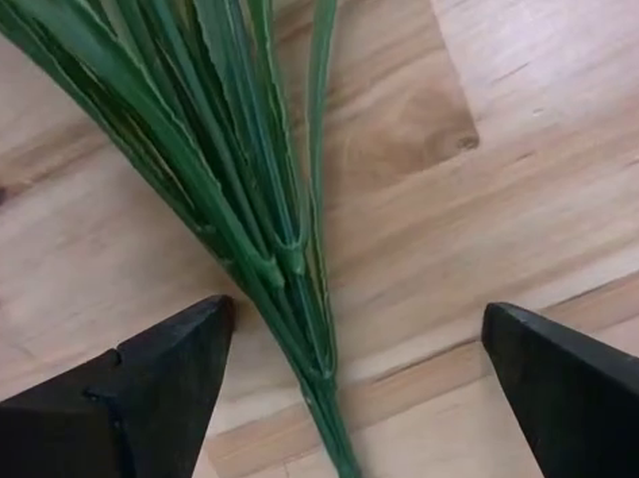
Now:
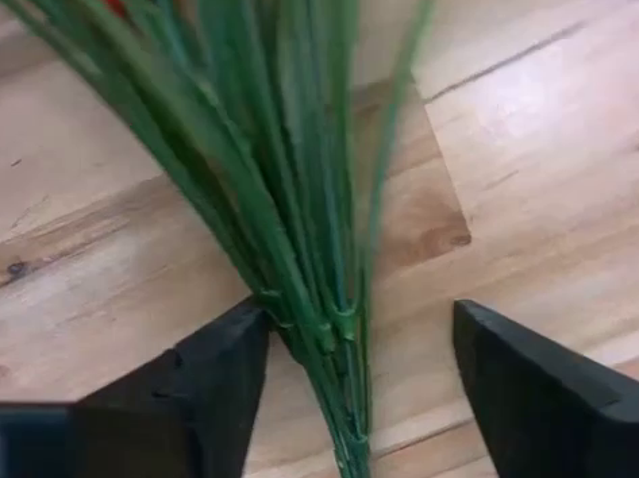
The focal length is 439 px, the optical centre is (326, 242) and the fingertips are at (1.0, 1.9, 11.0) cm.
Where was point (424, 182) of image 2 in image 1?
[427, 79]
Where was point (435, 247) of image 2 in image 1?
[441, 152]
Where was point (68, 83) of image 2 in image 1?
out of view
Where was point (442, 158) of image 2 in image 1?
[446, 50]
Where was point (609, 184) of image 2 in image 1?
[633, 71]
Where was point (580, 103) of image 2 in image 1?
out of view
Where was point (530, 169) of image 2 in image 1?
[544, 58]
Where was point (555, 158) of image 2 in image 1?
[573, 44]
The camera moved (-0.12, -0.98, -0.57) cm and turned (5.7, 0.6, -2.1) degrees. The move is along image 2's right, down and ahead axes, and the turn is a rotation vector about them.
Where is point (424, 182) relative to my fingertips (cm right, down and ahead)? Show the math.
Match in image 1: (427, 79)
Lens distortion: small
With the camera's turn undone = (427, 79) rotated by (-5.7, -0.6, 2.1) degrees = (424, 131)
Parallax in y = 131 − 182 = -51 px
Pixels from centre = 131 − 242 = -111 px
Depth = (focal length × move down − pixels from centre × move ahead) / parallax = (439 × (-0.98) − (-111) × (-0.57)) / (-51) = (-430.22 − 63.27) / (-51) = -493.49 / (-51) = 9.7 cm
Right of the camera = (x − centre x) × depth / focal length = (424 − 326) × 9.7 / 439 = 2.2 cm
Down from the camera = (y − centre y) × depth / focal length = (182 − 242) × 9.7 / 439 = -1.3 cm
Offset = (right, down, depth) − fingertips = (2.2, -1.3, 9.7) − (1.0, 1.9, 11.0) = (1.2, -3.2, -1.3) cm
If I closed now, would that point be between the fingertips? no
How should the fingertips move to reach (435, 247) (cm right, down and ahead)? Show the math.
Match in image 1: (441, 152)
Lens distortion: small
With the camera's turn undone = (441, 152) rotated by (-5.7, -0.6, 2.1) degrees = (437, 201)
Parallax in y = 201 − 247 = -46 px
Pixels from centre = 201 − 242 = -41 px
Depth = (focal length × move down − pixels from centre × move ahead) / parallax = (439 × (-0.98) − (-41) × (-0.57)) / (-46) = (-430.22 − 23.37) / (-46) = -453.59 / (-46) = 9.9 cm
Right of the camera = (x − centre x) × depth / focal length = (435 − 326) × 9.9 / 439 = 2.5 cm
Down from the camera = (y − centre y) × depth / focal length = (247 − 242) × 9.9 / 439 = 0.1 cm
Offset = (right, down, depth) − fingertips = (2.5, 0.1, 9.9) − (1.0, 1.9, 11.0) = (1.5, -1.8, -1.1) cm
If I closed now, would that point be between the fingertips? no
